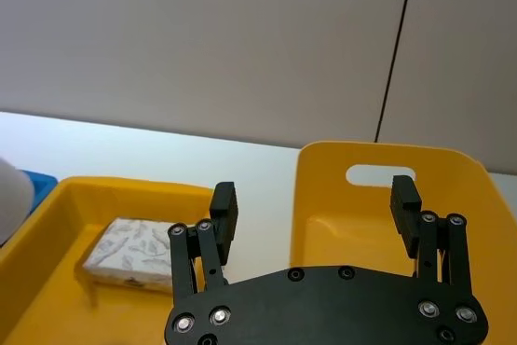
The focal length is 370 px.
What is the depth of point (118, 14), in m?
0.474
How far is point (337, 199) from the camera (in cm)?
44.7
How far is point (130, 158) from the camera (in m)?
0.519
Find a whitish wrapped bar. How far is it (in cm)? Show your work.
Pixel: (127, 249)
Edge pixels: (126, 284), (132, 219)
Span in the image = sqrt((132 - 126)^2 + (284 - 219)^2) = 65 px
Real span: about 6.2 cm
Depth = focal length * real span / span in the image = 370 * 6.2 / 65 = 35.3 cm
